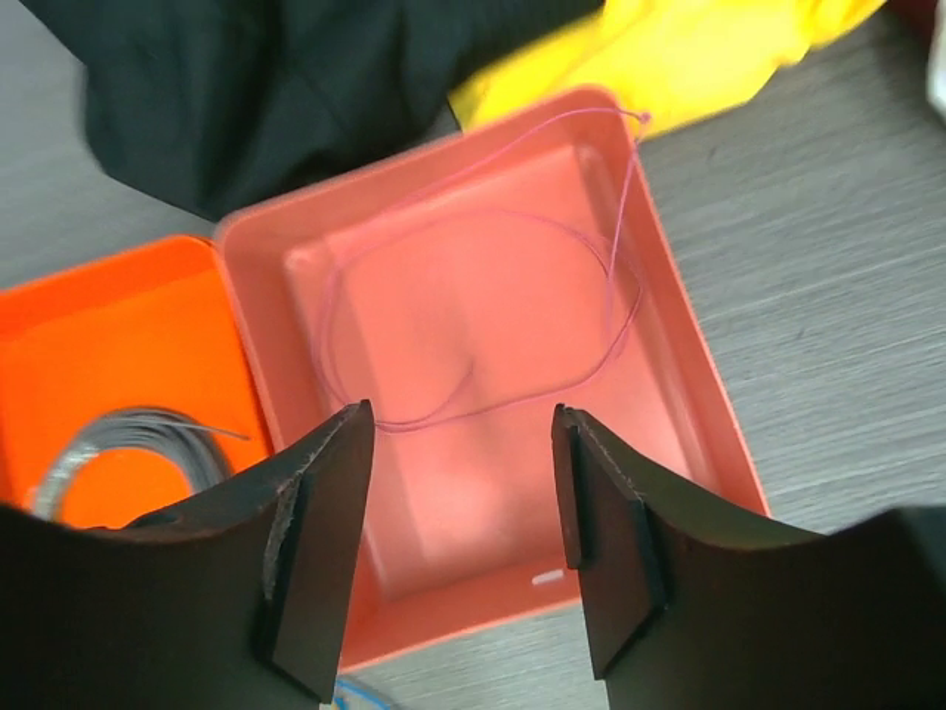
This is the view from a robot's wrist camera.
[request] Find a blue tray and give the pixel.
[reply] can't see any blue tray
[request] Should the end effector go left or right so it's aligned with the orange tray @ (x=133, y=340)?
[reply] left
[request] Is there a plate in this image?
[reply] no
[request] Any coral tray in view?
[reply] yes
